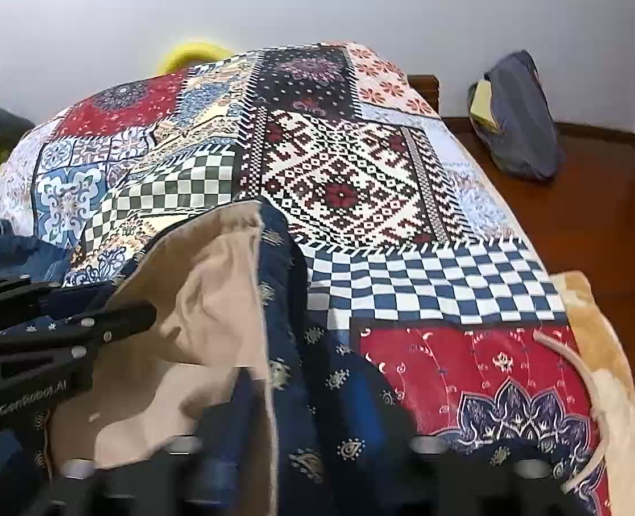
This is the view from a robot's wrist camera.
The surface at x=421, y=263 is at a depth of 11 inches.
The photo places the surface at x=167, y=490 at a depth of 2 inches.
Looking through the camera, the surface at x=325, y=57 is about 20 inches away.
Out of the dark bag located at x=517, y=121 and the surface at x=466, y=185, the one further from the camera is the dark bag located at x=517, y=121.
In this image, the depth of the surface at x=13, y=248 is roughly 14 inches.
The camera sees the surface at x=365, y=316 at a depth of 8 inches.
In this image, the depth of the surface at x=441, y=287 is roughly 9 inches.
